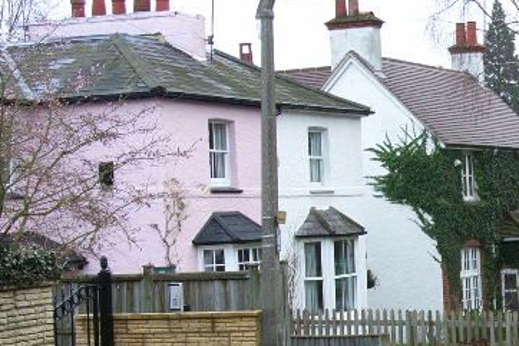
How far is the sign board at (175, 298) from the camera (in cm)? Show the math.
Opposite edges: (175, 282), (176, 311)
Physical size ≈ 38.9 cm
Size in pixels = √((176 - 175)² + (311 - 282)²) = 29 px
Focal length ≈ 1280 px
Distance = focal length · physical size / size in pixels = 1280 · 38.9 / 29 = 1717.0 cm
